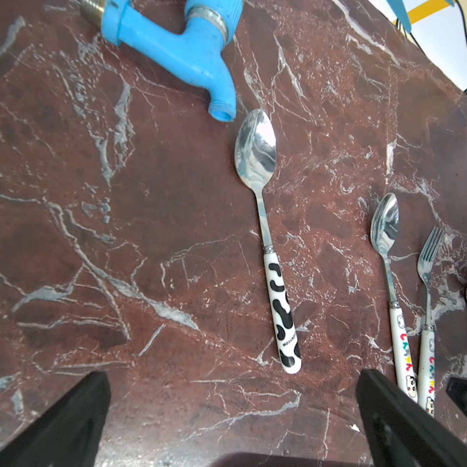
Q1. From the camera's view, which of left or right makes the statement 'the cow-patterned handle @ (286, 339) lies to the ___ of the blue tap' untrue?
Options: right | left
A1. left

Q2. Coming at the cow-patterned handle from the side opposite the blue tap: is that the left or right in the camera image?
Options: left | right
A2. right

